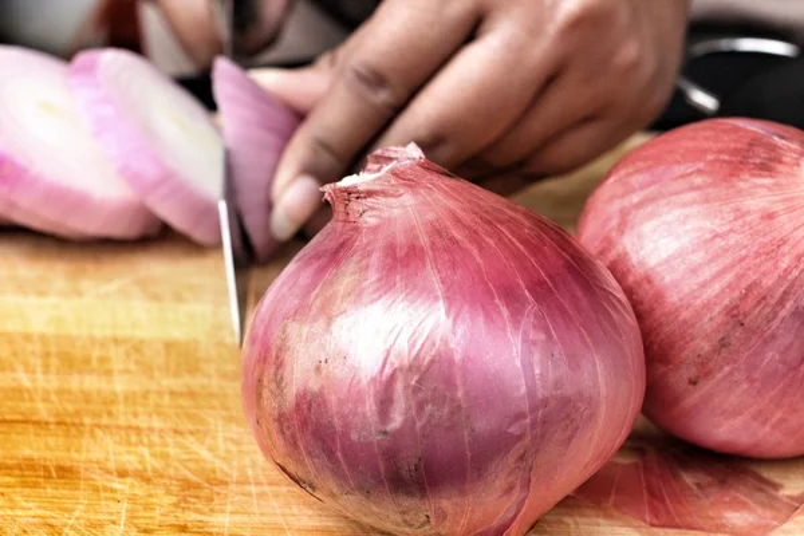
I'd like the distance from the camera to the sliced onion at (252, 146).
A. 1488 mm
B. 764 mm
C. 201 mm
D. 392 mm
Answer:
D
